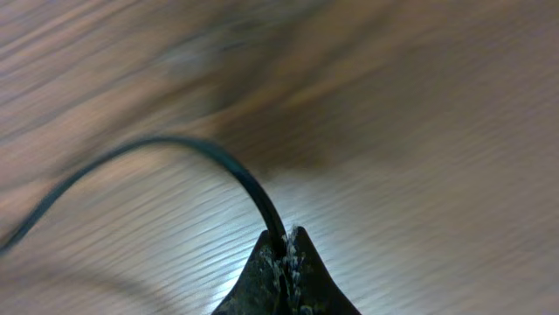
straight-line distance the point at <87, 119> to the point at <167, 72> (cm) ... 5
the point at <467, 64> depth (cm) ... 14
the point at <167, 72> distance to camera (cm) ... 14
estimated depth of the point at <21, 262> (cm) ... 15
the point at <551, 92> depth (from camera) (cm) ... 15
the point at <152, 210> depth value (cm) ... 15
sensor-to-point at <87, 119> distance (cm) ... 14
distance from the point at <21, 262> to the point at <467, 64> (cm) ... 26
